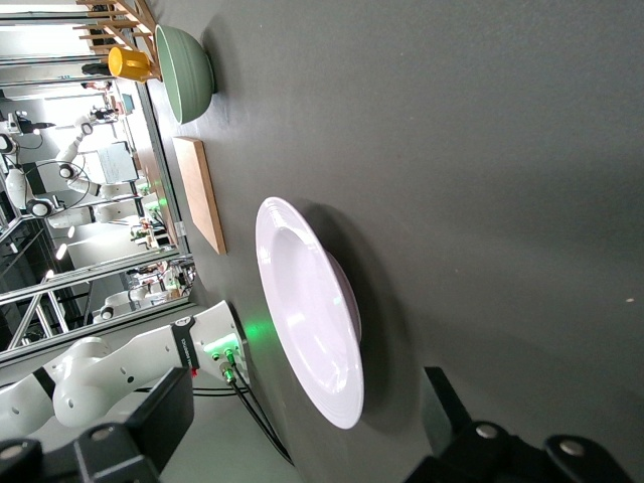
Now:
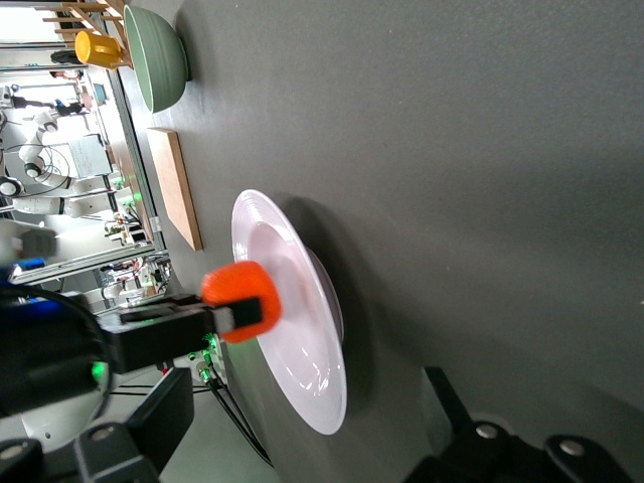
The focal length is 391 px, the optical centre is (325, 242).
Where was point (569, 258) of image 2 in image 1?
[563, 260]
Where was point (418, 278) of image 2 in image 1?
[429, 279]
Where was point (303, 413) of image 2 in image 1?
[323, 409]
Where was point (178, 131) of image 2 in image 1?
[204, 140]
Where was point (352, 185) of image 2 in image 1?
[368, 193]
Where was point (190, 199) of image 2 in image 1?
[215, 205]
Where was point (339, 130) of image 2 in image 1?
[356, 142]
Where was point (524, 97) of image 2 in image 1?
[521, 115]
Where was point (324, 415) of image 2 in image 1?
[342, 411]
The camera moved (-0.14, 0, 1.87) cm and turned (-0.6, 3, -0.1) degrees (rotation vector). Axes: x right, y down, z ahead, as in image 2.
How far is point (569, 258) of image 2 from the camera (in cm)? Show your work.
Match in image 1: (563, 260)
Lens distortion: small
Without the rotation = (563, 260) rotated by (0.6, -3, 0.1) degrees = (536, 256)
Parallax in x = 536 - 569 = -33 px
Pixels from centre = 536 - 325 = 211 px
Depth = (focal length * move right - pixels from centre * move ahead) / parallax = (391 * (-0.14) - 211 * 1.87) / (-33) = (-54.74 - 394.57) / (-33) = -449.31 / (-33) = 13.6 cm
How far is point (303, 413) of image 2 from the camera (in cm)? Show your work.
Match in image 1: (323, 409)
Lens distortion: small
Without the rotation = (323, 409) rotated by (0.6, -3, 0.1) degrees = (302, 404)
Parallax in y = 404 - 413 = -9 px, too small to triangulate
Estimated depth: about 35.3 cm
